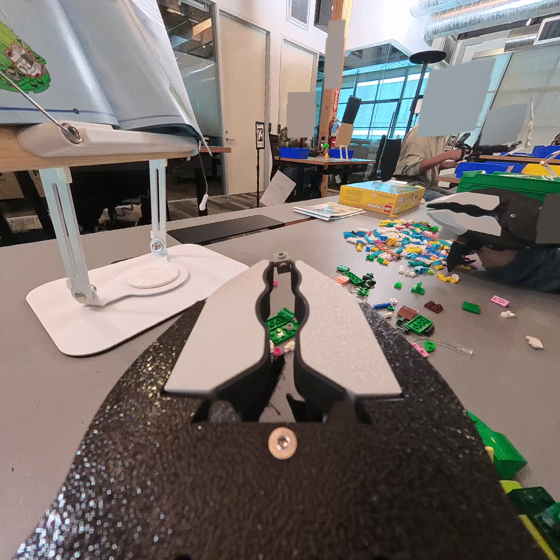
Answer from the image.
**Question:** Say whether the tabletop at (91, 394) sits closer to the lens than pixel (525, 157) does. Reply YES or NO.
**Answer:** YES

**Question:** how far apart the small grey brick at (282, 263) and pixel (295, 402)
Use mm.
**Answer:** approx. 111 mm

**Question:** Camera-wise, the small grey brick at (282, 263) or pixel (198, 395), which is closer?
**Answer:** pixel (198, 395)

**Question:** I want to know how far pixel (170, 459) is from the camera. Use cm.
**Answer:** approx. 4.7 cm

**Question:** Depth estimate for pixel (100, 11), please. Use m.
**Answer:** approx. 0.192 m

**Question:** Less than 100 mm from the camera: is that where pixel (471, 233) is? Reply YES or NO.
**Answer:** NO

